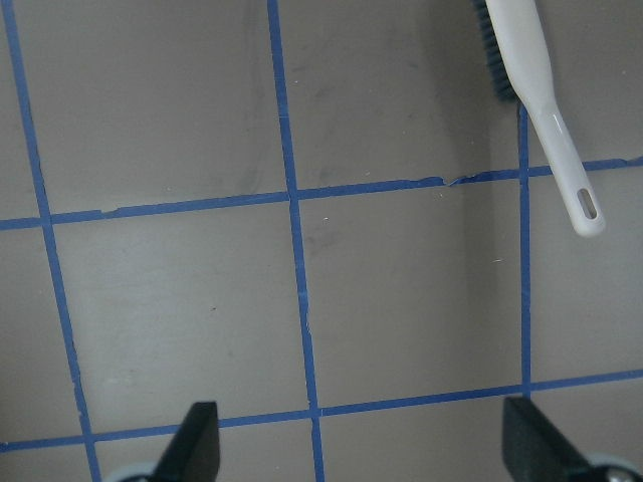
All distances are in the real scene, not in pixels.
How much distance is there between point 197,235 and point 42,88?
19.8cm

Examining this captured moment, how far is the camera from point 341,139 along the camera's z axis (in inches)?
18.13

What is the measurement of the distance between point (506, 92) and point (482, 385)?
1.026ft

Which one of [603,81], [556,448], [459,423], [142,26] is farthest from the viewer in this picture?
[459,423]

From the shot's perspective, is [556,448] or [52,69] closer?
[556,448]

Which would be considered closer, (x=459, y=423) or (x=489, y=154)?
(x=489, y=154)

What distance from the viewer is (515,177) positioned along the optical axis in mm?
478

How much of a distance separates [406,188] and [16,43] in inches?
15.52

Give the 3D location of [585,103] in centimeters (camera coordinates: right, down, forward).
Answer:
(26.1, -13.6, 46.9)

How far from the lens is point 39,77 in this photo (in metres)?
0.434

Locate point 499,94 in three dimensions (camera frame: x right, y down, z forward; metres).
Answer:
(0.171, -0.143, 0.462)

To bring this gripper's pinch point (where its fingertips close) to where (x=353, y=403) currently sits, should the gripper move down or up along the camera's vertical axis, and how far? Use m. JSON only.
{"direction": "down", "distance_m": 0.122}

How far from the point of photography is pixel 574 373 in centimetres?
52.0

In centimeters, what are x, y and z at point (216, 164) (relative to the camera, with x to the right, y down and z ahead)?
(-10.9, -7.3, 45.8)

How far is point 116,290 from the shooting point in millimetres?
474

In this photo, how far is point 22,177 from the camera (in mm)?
449

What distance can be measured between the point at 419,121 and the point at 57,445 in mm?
515

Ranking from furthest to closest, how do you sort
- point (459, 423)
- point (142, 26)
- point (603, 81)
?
1. point (459, 423)
2. point (603, 81)
3. point (142, 26)

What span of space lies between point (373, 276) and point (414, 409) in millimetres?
160

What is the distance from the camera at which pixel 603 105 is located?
47.1 cm

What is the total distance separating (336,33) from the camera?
44.3cm

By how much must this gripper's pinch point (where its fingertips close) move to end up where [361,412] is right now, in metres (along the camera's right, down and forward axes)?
(0.026, 0.133, 0.354)

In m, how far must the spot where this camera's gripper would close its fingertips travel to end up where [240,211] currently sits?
0.334

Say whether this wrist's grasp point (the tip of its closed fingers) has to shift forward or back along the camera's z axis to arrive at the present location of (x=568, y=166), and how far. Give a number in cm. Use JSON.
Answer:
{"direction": "forward", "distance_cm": 23.7}

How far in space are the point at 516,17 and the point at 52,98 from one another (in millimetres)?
430

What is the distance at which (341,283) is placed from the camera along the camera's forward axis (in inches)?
19.16

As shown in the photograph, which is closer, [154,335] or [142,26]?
[142,26]
